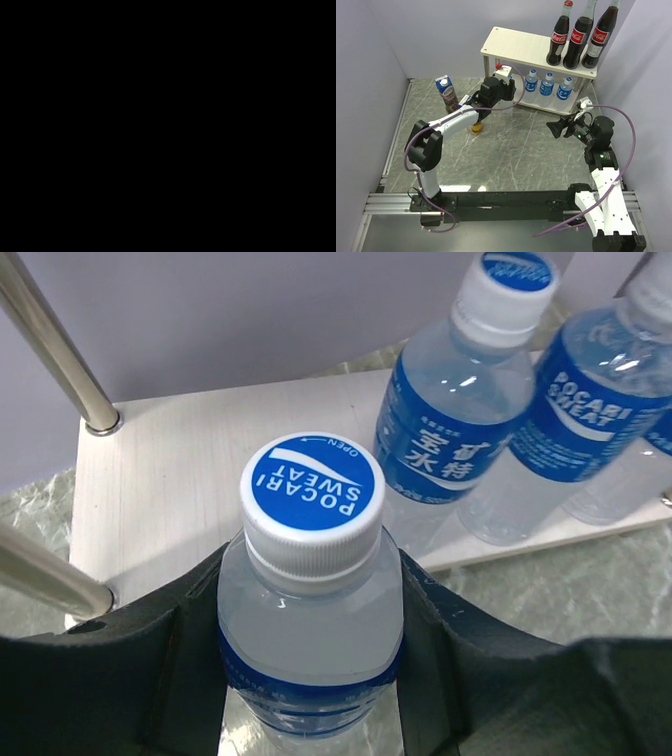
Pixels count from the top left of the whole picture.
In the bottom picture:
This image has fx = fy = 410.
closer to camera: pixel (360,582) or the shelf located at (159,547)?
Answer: pixel (360,582)
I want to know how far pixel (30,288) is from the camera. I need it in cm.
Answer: approx. 24.3 cm
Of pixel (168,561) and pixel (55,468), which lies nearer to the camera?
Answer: pixel (168,561)
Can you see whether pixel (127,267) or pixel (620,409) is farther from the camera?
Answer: pixel (127,267)
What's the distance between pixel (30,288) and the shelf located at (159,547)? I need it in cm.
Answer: approx. 17.8 cm
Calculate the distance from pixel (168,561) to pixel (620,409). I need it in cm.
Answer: approx. 28.3 cm
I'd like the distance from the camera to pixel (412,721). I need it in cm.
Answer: approx. 9.8 cm
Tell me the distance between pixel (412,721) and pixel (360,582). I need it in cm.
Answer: approx. 3.5 cm
